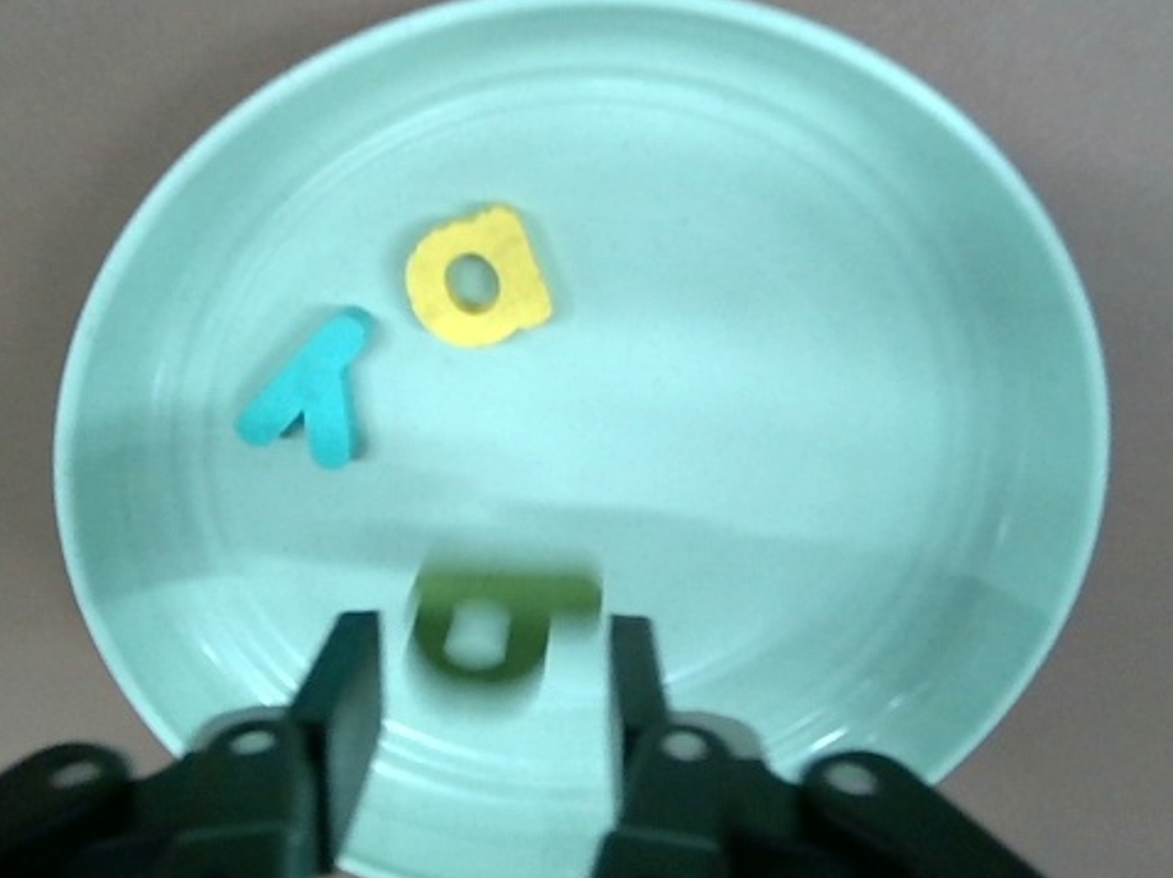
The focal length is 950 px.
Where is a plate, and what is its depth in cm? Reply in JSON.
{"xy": [803, 413], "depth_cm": 19.8}
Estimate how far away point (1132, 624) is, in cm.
22.6
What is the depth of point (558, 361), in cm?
19.2
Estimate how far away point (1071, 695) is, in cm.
23.3
